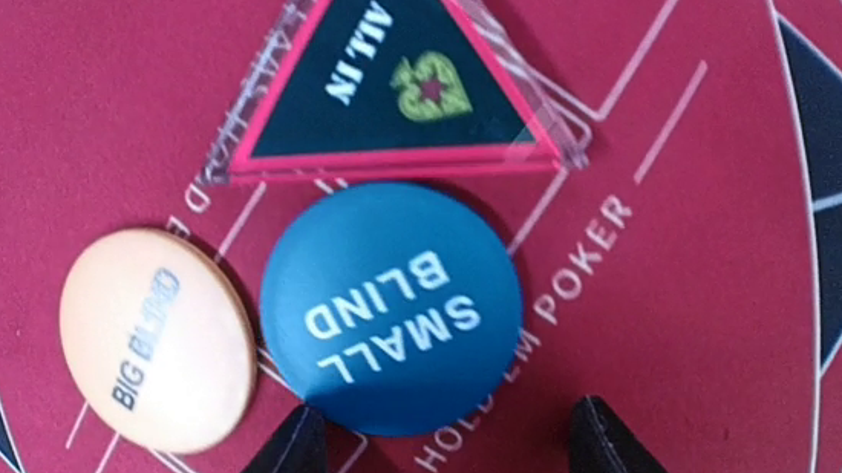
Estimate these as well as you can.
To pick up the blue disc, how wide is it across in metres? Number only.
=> 0.048
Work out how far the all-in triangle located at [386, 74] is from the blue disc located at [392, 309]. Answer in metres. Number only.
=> 0.042
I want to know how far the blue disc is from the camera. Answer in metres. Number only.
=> 0.092
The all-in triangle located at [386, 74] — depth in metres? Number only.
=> 0.094
